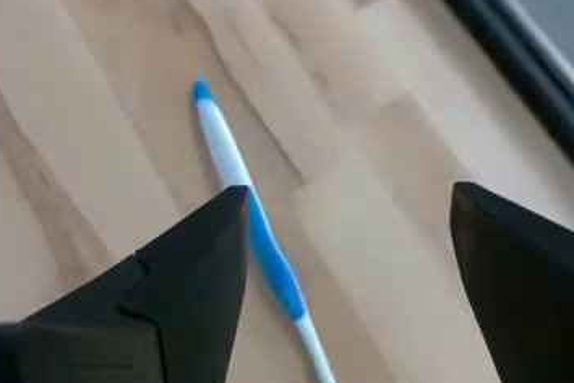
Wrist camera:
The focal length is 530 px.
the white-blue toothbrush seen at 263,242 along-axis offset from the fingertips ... 10.3 cm.
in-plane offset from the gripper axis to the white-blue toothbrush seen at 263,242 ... Left 3.2 cm, then down 7.6 cm.
